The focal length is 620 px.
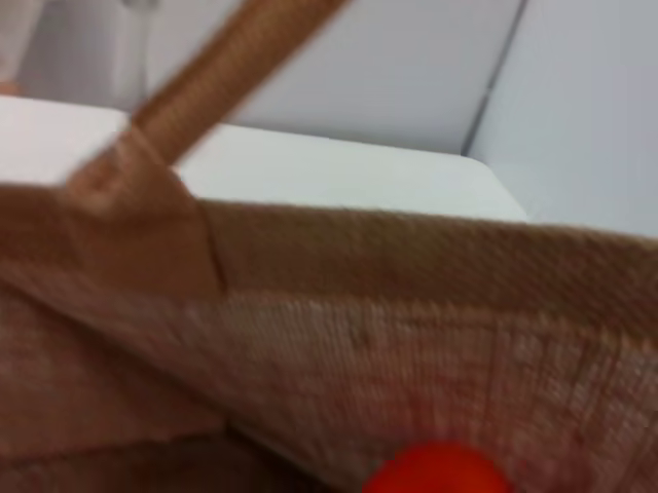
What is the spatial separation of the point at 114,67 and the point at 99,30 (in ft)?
0.124

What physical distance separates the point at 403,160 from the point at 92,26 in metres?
0.361

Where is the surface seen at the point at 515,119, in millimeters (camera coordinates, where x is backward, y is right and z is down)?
(-681, 195, -140)

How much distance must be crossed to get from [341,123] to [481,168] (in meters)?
0.180

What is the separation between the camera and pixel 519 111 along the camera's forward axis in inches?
26.57

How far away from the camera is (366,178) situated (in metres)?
0.667

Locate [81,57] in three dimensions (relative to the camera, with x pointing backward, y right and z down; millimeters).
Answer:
(-670, -271, -204)

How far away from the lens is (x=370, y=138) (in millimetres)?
739

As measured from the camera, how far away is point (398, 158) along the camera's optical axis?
72.8 cm

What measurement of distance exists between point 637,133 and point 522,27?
0.694 feet

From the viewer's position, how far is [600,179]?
0.560m

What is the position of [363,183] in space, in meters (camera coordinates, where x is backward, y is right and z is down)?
(-0.654, 0.029, -0.068)

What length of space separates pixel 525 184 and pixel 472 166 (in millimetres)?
99

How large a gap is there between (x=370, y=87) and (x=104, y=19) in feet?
0.927

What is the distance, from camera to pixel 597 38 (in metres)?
0.549

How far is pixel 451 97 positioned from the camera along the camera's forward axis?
0.722 meters

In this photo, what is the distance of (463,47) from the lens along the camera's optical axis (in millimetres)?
683

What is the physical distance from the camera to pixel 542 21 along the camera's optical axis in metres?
0.628
